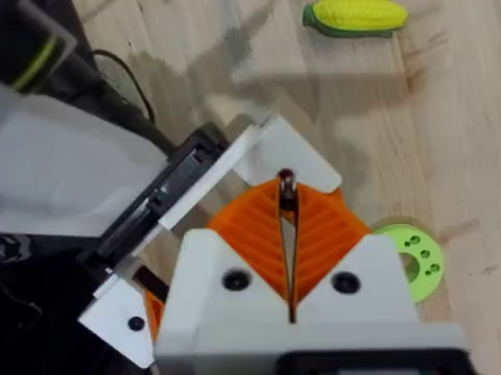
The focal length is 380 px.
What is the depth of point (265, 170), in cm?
21.1
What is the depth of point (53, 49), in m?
0.126
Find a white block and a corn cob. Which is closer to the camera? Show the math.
White block: pixel (276, 156), depth: about 21.0 cm
Corn cob: pixel (353, 16), depth: about 32.5 cm
Compare the depths: 21.0 < 32.5
Answer: white block
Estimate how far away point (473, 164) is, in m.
0.384
